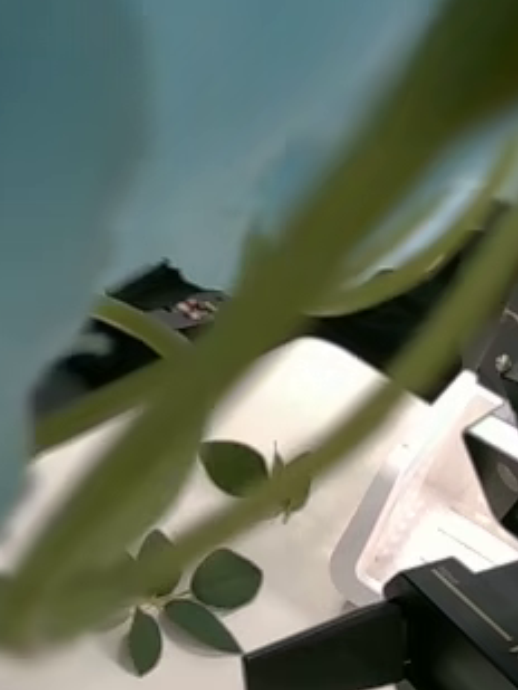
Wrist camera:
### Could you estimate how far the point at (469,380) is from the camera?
About 31.9 inches

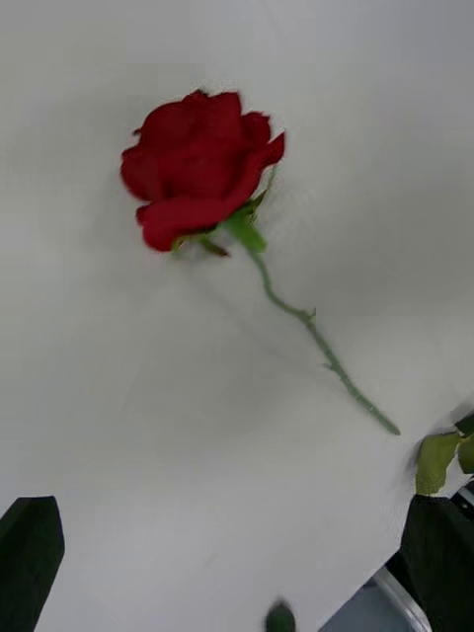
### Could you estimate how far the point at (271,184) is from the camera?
About 10.2 inches

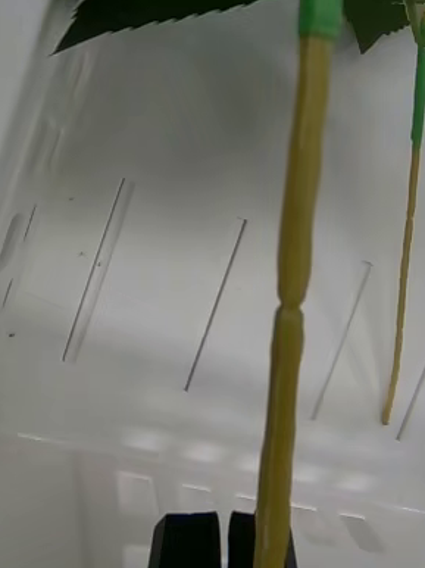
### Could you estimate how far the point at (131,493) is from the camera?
About 8.6 inches

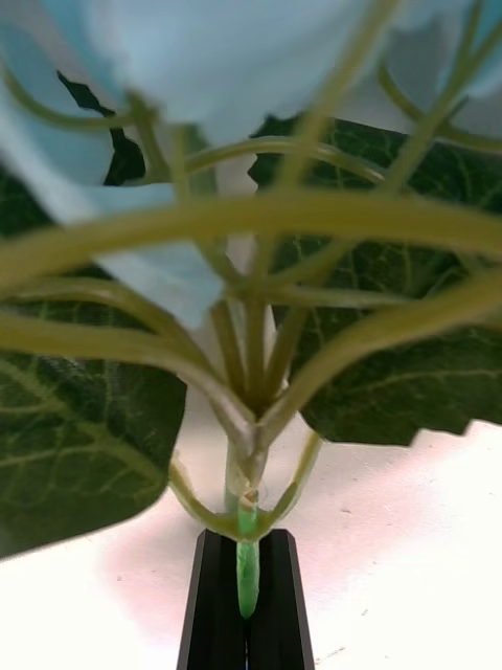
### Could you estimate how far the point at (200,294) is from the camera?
About 3.0 inches

